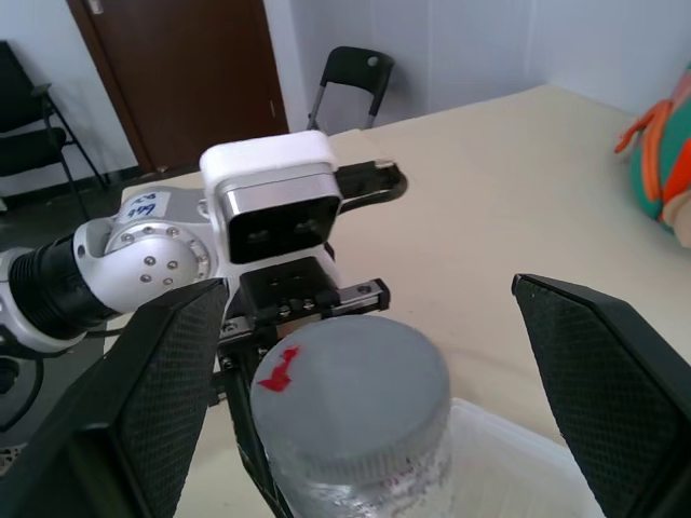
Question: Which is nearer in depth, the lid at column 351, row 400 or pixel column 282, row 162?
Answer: It's the lid at column 351, row 400.

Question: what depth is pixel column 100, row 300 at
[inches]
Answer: About 9.5 in.

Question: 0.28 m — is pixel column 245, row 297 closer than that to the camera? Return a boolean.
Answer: True

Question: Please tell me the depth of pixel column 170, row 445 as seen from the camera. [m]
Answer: I'd estimate 0.068 m.

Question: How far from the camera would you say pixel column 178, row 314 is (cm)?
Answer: I'd estimate 7.6 cm.

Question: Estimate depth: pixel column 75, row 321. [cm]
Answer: Somewhere near 24.9 cm.

